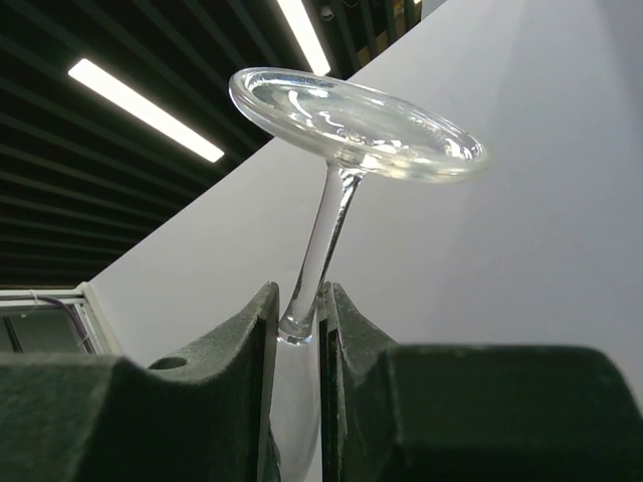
the point at (75, 185) vs the point at (194, 312), which is further away
Answer: The point at (75, 185).
What depth would a depth sensor at the camera report for the point at (123, 201)? Roughly is fine.
Answer: 2.6m.
Give the depth of the point at (599, 71) relative to the camera. Roughly is fine.
Answer: 0.5m.
What's the distance between the point at (520, 156) and the point at (194, 312)? Roughly is fine.
Answer: 0.6m.
Can you tell if the point at (520, 156) is closer to the camera than the point at (198, 41)? Reply YES or NO.
Answer: YES.
I need to know if the point at (135, 114) is closer than 0.9m to the camera. Reply YES or NO.
Answer: NO.
